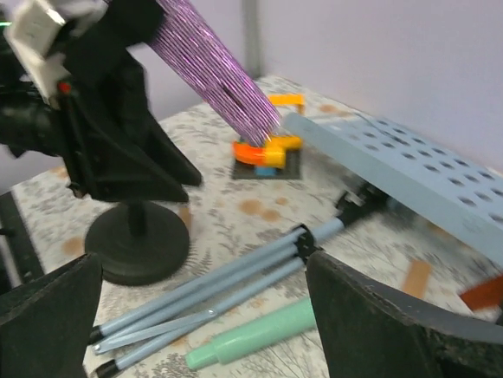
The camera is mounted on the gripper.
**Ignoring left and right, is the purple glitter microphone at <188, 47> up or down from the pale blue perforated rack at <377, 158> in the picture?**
up

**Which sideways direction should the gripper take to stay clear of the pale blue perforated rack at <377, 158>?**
left

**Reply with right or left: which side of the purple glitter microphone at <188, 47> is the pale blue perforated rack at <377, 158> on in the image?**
right

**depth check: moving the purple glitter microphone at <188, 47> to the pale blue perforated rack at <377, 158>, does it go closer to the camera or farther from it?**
farther

